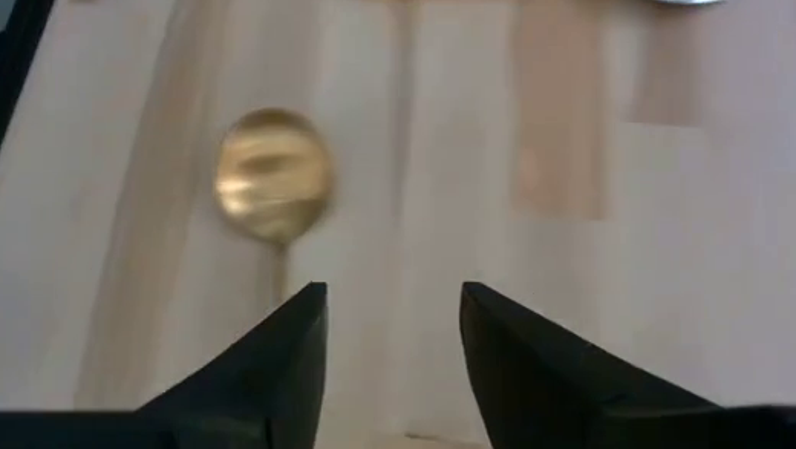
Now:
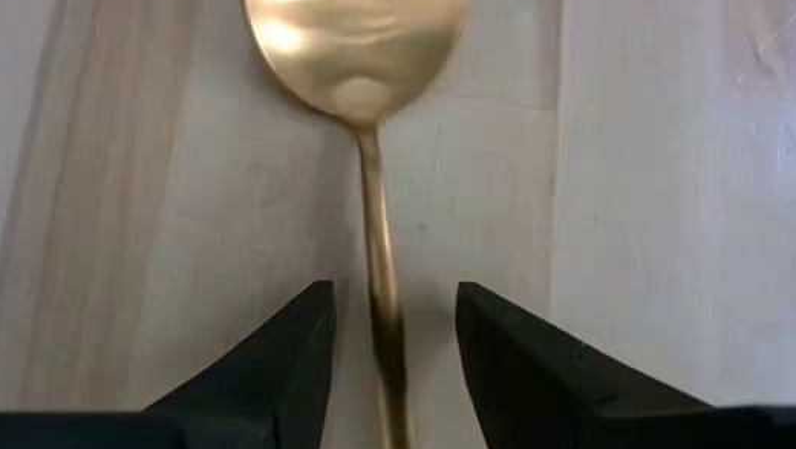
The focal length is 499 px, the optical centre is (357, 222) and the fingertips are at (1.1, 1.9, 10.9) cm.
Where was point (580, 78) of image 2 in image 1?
[414, 211]
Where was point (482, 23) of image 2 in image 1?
[358, 184]
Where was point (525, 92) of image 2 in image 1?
[381, 220]
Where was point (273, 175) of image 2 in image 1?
[232, 276]
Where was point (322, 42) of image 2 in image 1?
[257, 201]
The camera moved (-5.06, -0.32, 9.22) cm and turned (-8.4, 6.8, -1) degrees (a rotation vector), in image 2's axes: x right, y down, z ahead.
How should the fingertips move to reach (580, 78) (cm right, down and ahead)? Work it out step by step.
Same point in image 1: (414, 211)
Lens distortion: small
Corrected for the turn = (414, 211) rotated by (8.4, -6.8, 1) degrees = (356, 138)
Shift in x = 356 - 580 = -224 px
Pixels from centre = 356 - 357 = -1 px
Depth = (focal length * move right - pixels from centre * move ahead) / shift = (499 * (-5.06) - (-1) * 9.22) / (-224) = (-2524.94 - (-9.22)) / (-224) = -2515.72 / (-224) = 11.2 cm
Right of the camera = (x - centre x) * depth / focal length = (580 - 357) * 11.2 / 499 = 5.0 cm
Down from the camera = (y - centre y) * depth / focal length = (78 - 222) * 11.2 / 499 = -3.2 cm
From the fingertips = (right, down, depth) - fingertips = (5.0, -3.2, 11.2) - (1.1, 1.9, 10.9) = (3.9, -5.1, 0.3) cm
Would closing now pinch that exact spot? no
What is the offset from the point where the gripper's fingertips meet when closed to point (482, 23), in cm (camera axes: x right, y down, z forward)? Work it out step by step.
Same point in image 1: (358, 184)
Lens distortion: small
Corrected for the turn = (358, 184) rotated by (8.4, -6.8, 1) degrees = (299, 108)
Shift in x = 299 - 482 = -183 px
Pixels from centre = 299 - 357 = -58 px
Depth = (focal length * move right - pixels from centre * move ahead) / shift = (499 * (-5.06) - (-58) * 9.22) / (-183) = (-2524.94 - (-534.76)) / (-183) = -1990.18 / (-183) = 10.9 cm
Right of the camera = (x - centre x) * depth / focal length = (482 - 357) * 10.9 / 499 = 2.7 cm
Down from the camera = (y - centre y) * depth / focal length = (23 - 222) * 10.9 / 499 = -4.3 cm
From the fingertips = (right, down, depth) - fingertips = (2.7, -4.3, 10.9) - (1.1, 1.9, 10.9) = (1.6, -6.2, 0.0) cm
Would closing now pinch that exact spot? no
